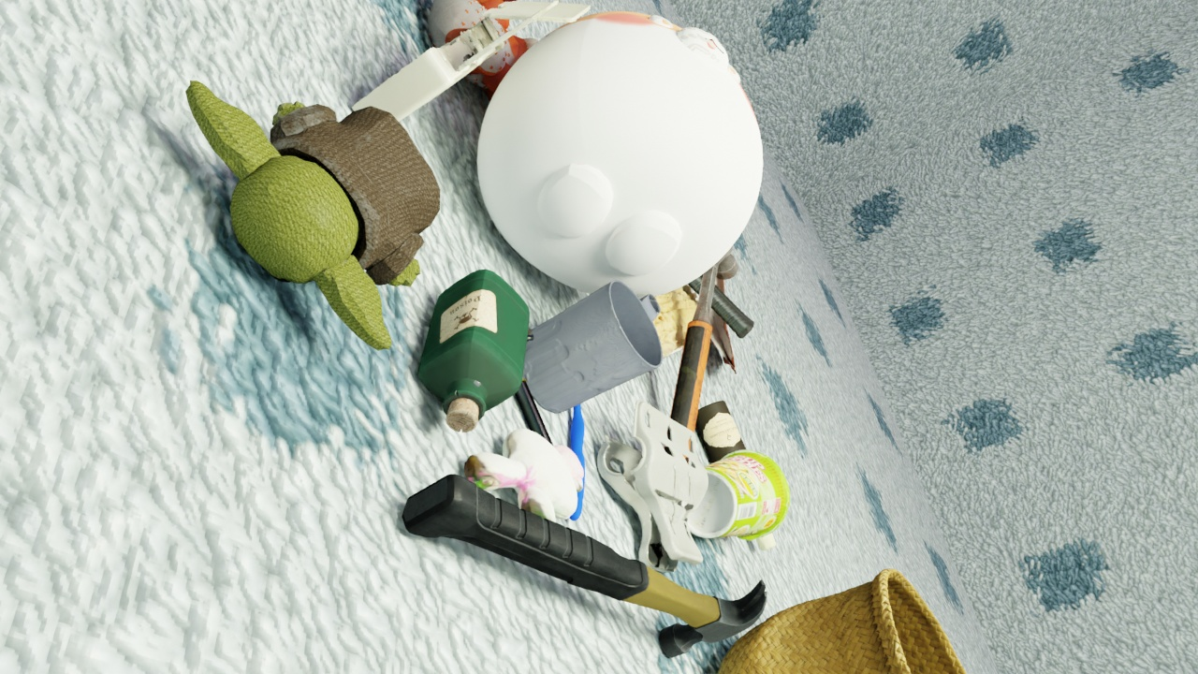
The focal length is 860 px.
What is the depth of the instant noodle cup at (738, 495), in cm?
91.4
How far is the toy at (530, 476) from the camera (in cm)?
63.6
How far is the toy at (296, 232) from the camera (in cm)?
54.5
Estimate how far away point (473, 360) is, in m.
0.59
